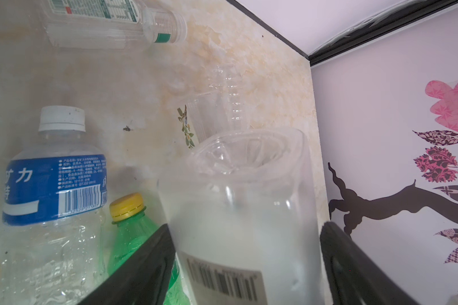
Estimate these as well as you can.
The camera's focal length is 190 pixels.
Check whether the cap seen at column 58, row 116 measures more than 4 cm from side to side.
nope
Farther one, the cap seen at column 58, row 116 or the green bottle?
the green bottle
